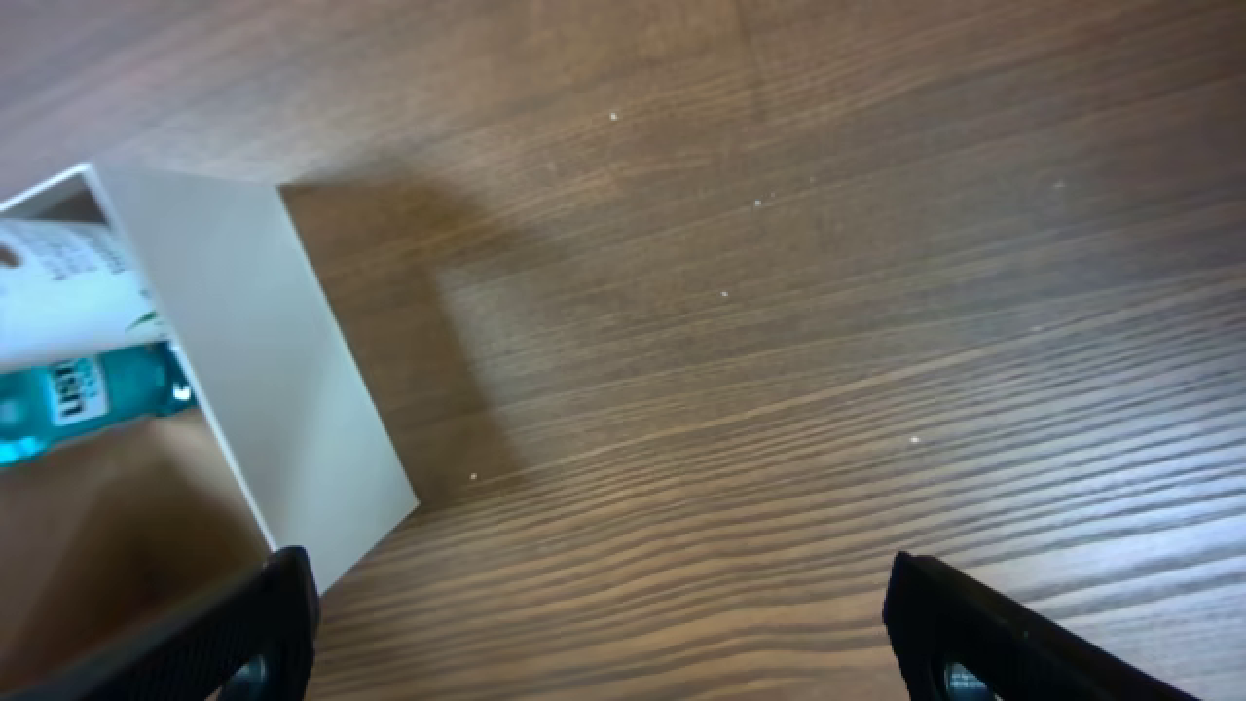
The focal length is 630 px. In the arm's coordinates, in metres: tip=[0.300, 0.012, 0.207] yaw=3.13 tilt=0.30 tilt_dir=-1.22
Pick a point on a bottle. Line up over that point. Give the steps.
Bottle: pixel (71, 398)
Spot straight below the gripper: (669, 353)
Gap right in the image ~ -0.243 m
Gap up in the image ~ -0.010 m
Image right, in the arm's axes = (cos(yaw), sin(yaw)) = (cos(3.13), sin(3.13)) = (-1.000, 0.012)
Image up, in the arm's axes = (-sin(yaw), cos(yaw)) = (-0.012, -1.000)
Move = gap right * image right + gap up * image up = -0.243 * (-1.000, 0.012) + (-0.010) * (-0.012, -1.000) = (0.243, 0.007) m
New position = tip + move = (0.300, 0.012) + (0.243, 0.007) = (0.543, 0.019) m
Distance to move = sqrt(0.243**2 + 0.007**2) = 0.243 m
Lined up already (within 0.02 m)? 0.243 >= 0.02, so no
